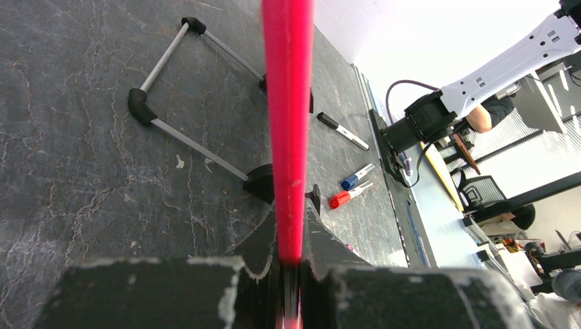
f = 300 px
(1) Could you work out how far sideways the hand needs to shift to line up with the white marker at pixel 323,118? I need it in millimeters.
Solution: Roughly 44 mm right.
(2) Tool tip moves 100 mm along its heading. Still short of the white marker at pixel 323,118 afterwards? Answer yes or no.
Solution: Yes.
